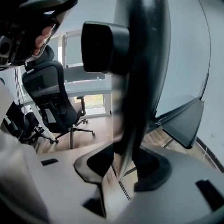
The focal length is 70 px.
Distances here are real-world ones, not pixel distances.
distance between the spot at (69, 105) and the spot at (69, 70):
708mm
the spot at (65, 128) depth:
627mm
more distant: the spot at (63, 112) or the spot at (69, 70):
the spot at (69, 70)
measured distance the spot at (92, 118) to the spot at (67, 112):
758mm
